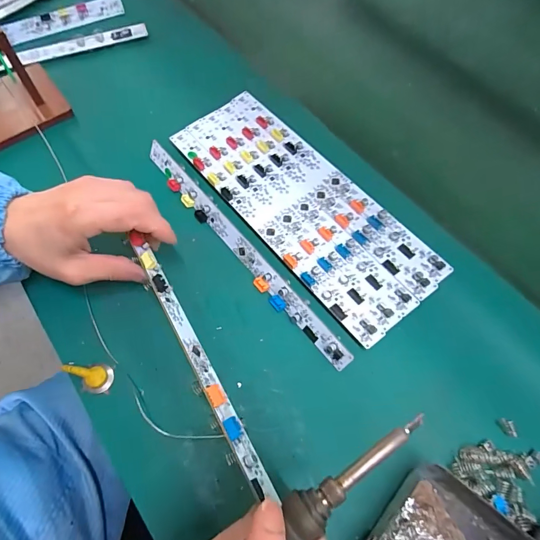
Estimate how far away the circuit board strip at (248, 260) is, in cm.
34.1
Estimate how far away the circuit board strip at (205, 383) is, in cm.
25.9
